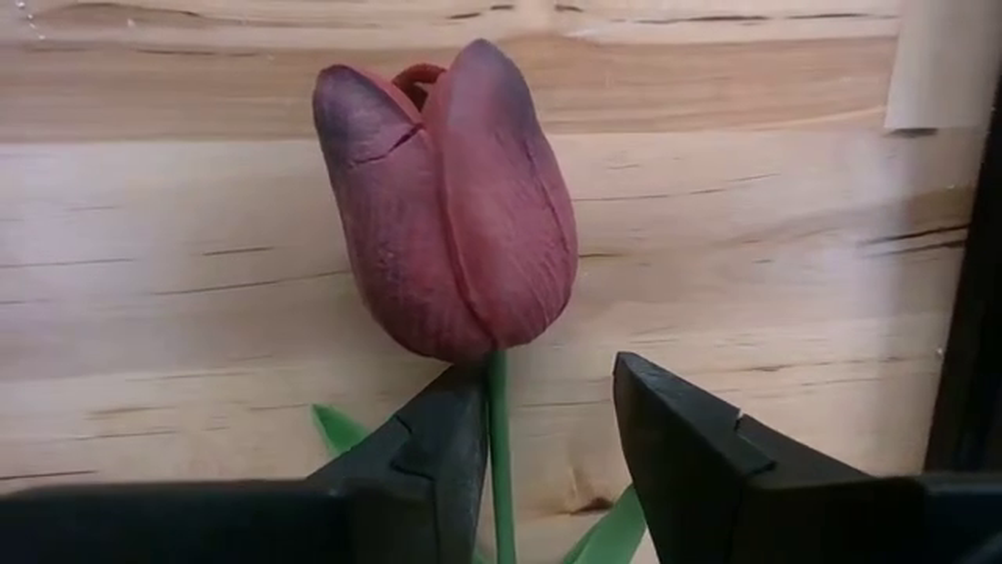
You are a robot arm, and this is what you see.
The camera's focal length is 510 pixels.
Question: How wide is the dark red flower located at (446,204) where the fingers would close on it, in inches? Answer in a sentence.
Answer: The real-world width of the dark red flower located at (446,204) is close to 1.4 inches.

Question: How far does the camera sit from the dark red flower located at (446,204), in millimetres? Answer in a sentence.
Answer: Seen from the camera, the dark red flower located at (446,204) lies at a depth of 74 millimetres.

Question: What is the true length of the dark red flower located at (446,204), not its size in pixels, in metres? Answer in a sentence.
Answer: The maximum extent of the dark red flower located at (446,204) is roughly 0.052 metres.

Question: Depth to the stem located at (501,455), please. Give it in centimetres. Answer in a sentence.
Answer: The stem located at (501,455) has a depth from the camera of 11.1 centimetres.

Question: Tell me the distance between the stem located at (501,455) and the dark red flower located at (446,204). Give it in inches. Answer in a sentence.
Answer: In the real scene, the stem located at (501,455) and the dark red flower located at (446,204) are separated by 2.4 inches, point to point.

